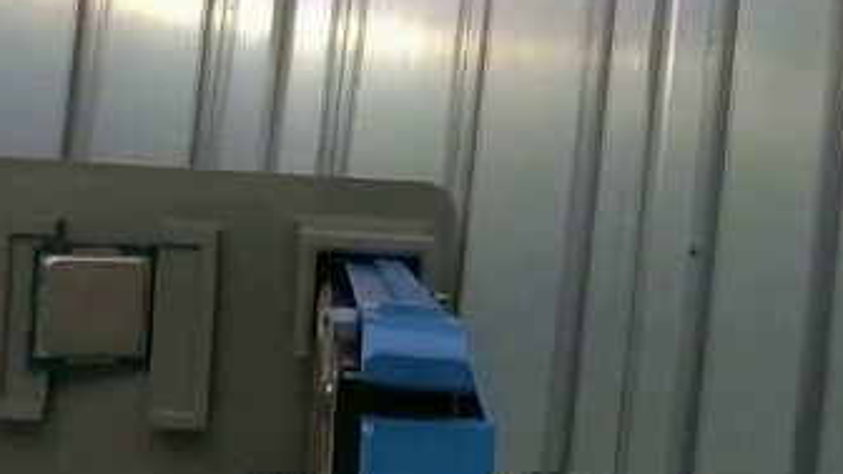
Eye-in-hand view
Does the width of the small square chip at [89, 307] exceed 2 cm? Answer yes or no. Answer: yes
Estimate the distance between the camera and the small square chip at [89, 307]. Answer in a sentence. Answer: The small square chip at [89, 307] has a depth from the camera of 29.0 cm.
